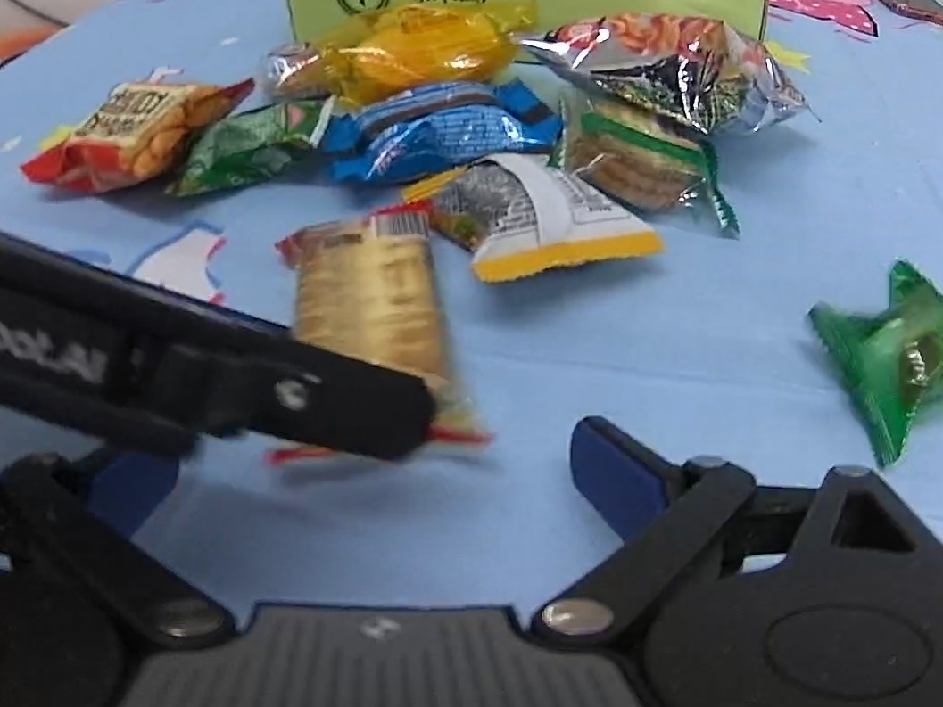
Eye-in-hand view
To move the small green packet at pixel 243,150 toward the middle of the image, do I slide it right or left?
right

Hit the small green packet at pixel 243,150 sideways toward the farthest side edge of the frame. Which way is that, left or right?
right

